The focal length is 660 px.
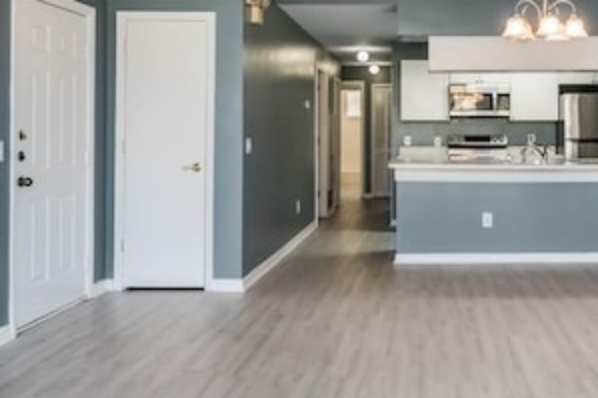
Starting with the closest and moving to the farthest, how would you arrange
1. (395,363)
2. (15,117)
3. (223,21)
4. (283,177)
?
(395,363) < (15,117) < (223,21) < (283,177)

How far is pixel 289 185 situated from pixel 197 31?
201 centimetres

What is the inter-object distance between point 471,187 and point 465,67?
3.60 ft

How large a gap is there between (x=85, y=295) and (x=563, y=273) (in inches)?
141

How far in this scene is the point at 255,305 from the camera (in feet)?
15.4

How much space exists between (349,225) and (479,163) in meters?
2.62

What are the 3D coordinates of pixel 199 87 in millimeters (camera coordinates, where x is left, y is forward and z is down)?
(712, 5009, -837)

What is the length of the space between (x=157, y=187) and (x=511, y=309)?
8.81 feet

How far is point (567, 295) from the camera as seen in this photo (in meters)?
4.50

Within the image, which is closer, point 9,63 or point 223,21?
point 9,63

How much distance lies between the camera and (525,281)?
4974mm

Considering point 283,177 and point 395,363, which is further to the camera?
point 283,177

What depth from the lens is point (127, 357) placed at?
379cm

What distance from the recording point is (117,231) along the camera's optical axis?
5224mm

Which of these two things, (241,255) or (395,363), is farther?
(241,255)

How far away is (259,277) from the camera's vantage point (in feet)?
17.9

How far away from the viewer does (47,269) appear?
4583mm

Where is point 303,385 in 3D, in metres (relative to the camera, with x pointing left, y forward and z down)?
(-0.04, 3.24, 0.85)

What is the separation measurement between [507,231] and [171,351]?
3.10 m

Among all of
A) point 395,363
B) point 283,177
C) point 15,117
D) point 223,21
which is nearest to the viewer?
point 395,363

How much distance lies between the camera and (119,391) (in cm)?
333

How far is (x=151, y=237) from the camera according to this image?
520 cm

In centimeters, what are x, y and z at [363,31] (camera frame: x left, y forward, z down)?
(-72, 727, -190)
